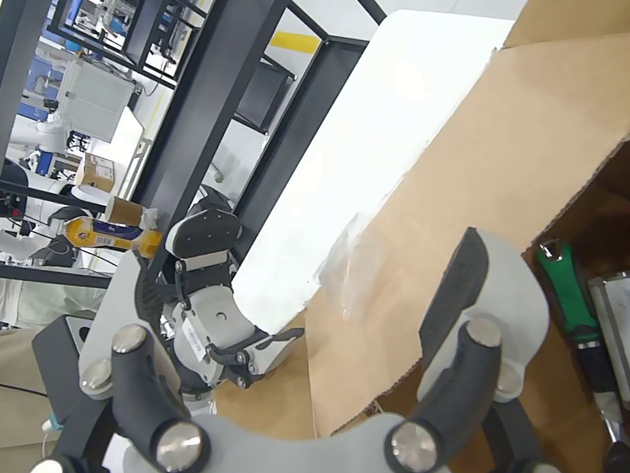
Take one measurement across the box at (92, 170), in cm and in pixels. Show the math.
Real span ≈ 17.4 cm
Edges: (79, 167), (114, 176)
Span in the image = √((114 − 79)² + (176 − 167)²) = 36 px
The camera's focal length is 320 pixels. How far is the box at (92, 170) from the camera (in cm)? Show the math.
Distance from the camera = focal length × real span / span in the image = 320 × 17.4 / 36 = 154.7 cm
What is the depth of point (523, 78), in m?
0.16
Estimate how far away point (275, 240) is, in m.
0.58
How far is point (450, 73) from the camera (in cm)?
38.6
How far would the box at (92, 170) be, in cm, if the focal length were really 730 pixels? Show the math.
Distance from the camera = focal length × real span / span in the image = 730 × 17.4 / 36 = 352.8 cm
